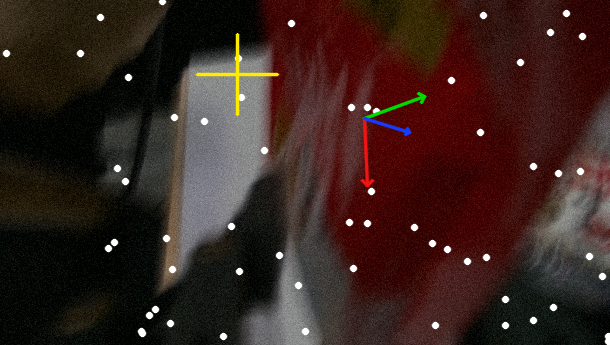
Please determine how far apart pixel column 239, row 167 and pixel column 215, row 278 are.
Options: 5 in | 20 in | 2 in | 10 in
10 in
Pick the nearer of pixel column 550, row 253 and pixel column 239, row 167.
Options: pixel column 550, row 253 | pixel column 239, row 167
pixel column 550, row 253
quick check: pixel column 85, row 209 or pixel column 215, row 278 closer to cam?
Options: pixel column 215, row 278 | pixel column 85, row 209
pixel column 215, row 278
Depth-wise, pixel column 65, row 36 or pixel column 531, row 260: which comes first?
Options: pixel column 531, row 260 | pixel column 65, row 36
pixel column 531, row 260
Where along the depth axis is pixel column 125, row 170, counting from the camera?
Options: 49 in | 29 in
49 in
